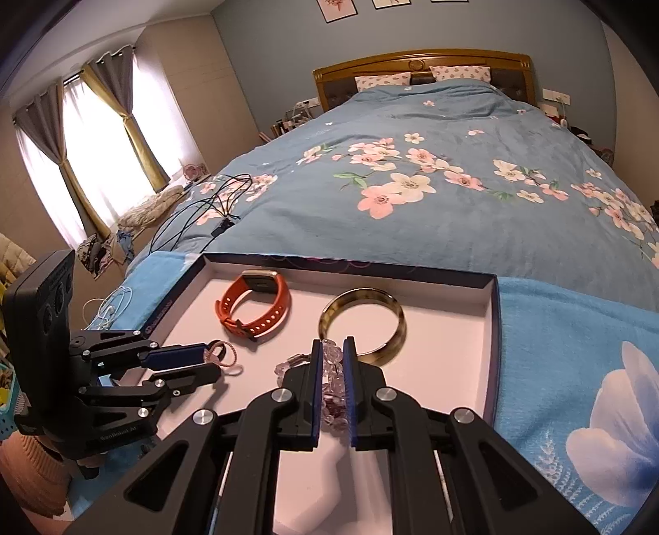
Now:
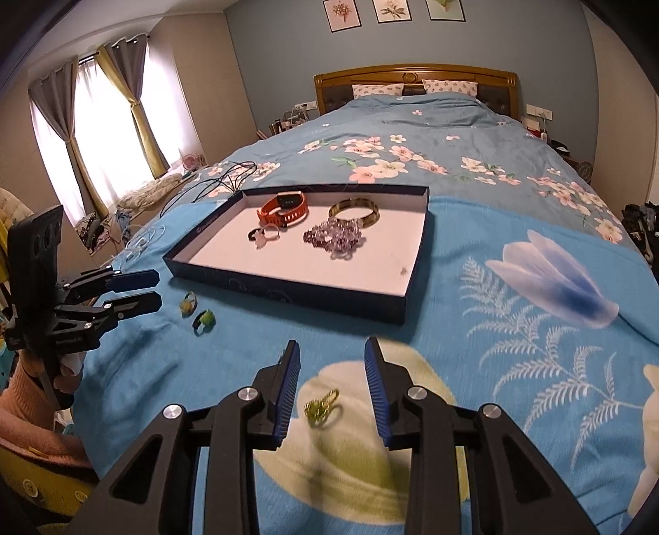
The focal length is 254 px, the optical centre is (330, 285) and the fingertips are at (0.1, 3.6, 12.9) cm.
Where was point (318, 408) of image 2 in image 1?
out of view
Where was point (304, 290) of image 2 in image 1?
out of view
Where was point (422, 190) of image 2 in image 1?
[483, 280]
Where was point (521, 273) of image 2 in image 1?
[607, 449]
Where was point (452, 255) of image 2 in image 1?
[523, 430]
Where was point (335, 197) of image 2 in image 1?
[333, 281]
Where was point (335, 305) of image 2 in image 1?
out of view
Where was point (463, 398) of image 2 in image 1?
out of view
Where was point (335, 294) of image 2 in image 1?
out of view
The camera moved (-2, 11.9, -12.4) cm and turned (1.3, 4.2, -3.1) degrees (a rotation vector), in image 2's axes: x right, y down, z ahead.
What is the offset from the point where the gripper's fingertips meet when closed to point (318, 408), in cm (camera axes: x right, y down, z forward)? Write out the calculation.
Match in image 1: out of view, so can't triangulate
Estimated depth ≈ 14.5 cm
Right of the camera ≈ -0.8 cm
Down from the camera ≈ 7.7 cm
From the fingertips = (right, down, depth) - fingertips = (-0.8, 7.7, 14.5) - (0.1, 3.6, 12.9) = (-0.9, 4.1, 1.6) cm
Would the fingertips close on that exact spot? no
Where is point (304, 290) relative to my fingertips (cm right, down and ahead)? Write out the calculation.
Match in image 1: out of view, so can't triangulate
Estimated depth ≈ 19.3 cm
Right of the camera = (x - centre x) × depth / focal length = (304 - 330) × 19.3 / 254 = -2.0 cm
Down from the camera = (y - centre y) × depth / focal length = (290 - 285) × 19.3 / 254 = 0.4 cm
From the fingertips = (right, down, depth) - fingertips = (-2.0, 0.4, 19.3) - (0.1, 3.6, 12.9) = (-2.1, -3.2, 6.4) cm
Would the fingertips close on that exact spot? no
